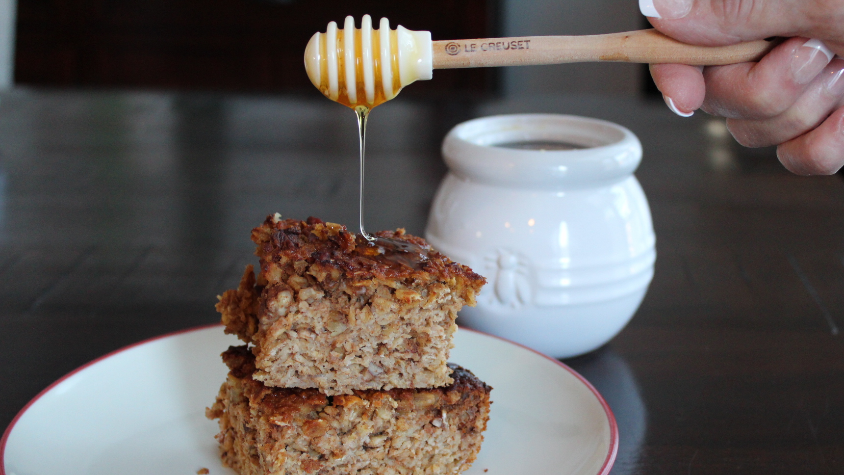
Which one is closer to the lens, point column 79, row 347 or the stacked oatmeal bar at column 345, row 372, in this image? The stacked oatmeal bar at column 345, row 372.
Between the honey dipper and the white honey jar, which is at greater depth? The white honey jar.
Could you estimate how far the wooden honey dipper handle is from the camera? 44.2 cm.
